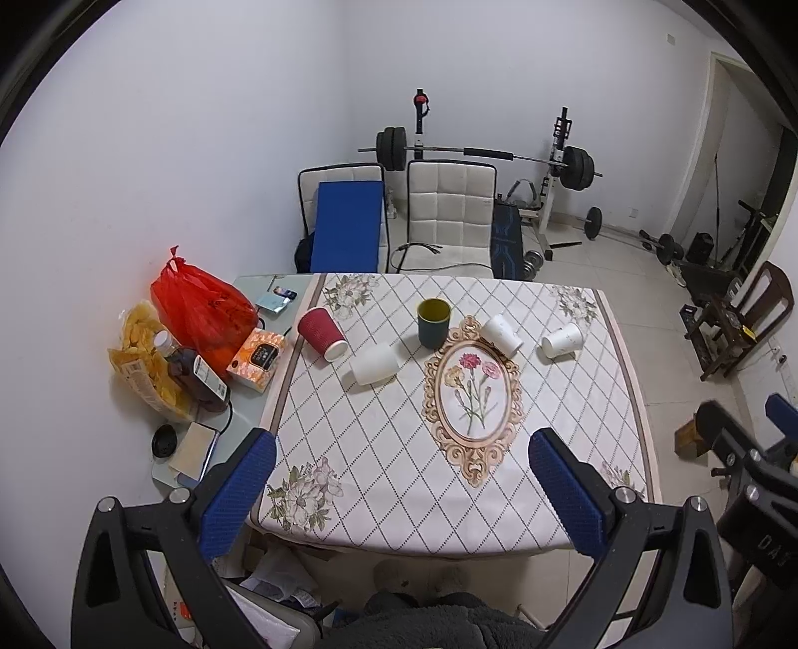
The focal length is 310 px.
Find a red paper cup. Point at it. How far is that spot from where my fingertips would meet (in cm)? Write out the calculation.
Where the fingertips would meet: pixel (401, 417), depth: about 13.1 cm
Red paper cup: pixel (322, 333), depth: about 65.1 cm
Forward = object depth - fingertip depth = 65.1 - 13.1 = 52.0 cm
Right of the fingertips: about -17.2 cm
Down from the fingertips: about -4.4 cm
Distance = sqrt(forward^2 + right^2 + down^2) = sqrt(52.0^2 + (-17.2)^2 + (-4.4)^2) = 54.9 cm
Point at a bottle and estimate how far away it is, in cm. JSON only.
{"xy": [197, 372], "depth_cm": 50.9}
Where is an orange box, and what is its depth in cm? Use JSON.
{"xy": [257, 355], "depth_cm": 63.9}
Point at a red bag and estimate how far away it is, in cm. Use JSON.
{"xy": [200, 305], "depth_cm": 58.2}
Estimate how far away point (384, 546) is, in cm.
43.8
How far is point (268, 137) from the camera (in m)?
0.89
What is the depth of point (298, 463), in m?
0.54
